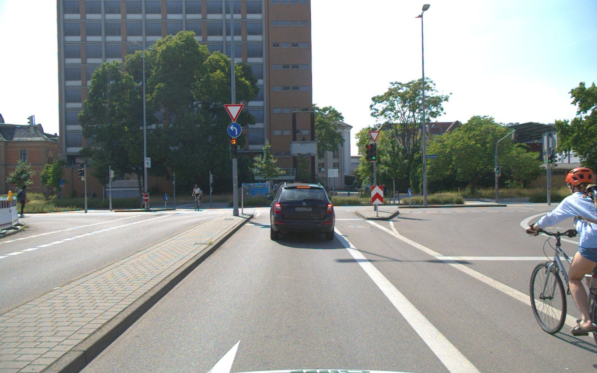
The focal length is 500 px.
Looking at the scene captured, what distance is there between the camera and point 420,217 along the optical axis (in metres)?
21.8

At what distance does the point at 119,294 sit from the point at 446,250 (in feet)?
25.5

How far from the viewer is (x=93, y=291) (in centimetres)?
632

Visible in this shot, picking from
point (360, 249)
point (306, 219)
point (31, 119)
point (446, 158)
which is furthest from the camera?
point (446, 158)

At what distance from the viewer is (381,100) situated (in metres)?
79.1

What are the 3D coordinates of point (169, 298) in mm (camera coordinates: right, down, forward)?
(-1741, 1424, 6524)

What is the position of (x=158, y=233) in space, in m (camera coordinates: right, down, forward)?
(-4.38, 1.45, 15.17)

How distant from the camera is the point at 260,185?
58855 mm

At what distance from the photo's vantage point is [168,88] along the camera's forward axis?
5811 centimetres

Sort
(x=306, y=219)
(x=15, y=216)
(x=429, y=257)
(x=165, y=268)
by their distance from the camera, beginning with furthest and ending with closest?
(x=15, y=216) → (x=306, y=219) → (x=429, y=257) → (x=165, y=268)

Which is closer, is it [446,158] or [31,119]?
[31,119]

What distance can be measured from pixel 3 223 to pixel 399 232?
13185 millimetres

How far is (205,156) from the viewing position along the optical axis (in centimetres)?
5902

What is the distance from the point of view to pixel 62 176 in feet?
224

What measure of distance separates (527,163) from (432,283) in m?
49.3

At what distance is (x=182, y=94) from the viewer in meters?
58.9

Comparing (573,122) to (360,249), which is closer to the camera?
(360,249)

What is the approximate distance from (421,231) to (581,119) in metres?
48.4

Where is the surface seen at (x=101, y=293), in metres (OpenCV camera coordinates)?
(-2.52, 1.30, 6.27)

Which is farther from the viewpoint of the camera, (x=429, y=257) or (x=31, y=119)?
(x=31, y=119)

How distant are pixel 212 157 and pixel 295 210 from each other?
48.4m

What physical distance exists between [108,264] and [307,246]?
4.85 m

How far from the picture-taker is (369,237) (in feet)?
46.8
